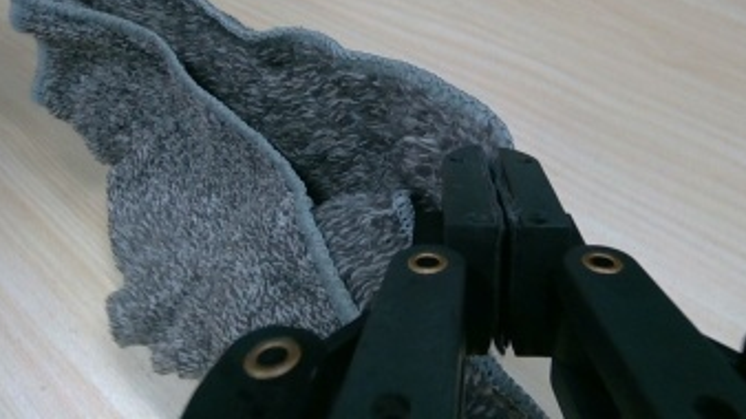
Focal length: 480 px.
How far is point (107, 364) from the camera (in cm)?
18.9
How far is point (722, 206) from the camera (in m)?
0.235
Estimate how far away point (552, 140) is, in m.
0.259
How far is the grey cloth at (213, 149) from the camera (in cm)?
18.7
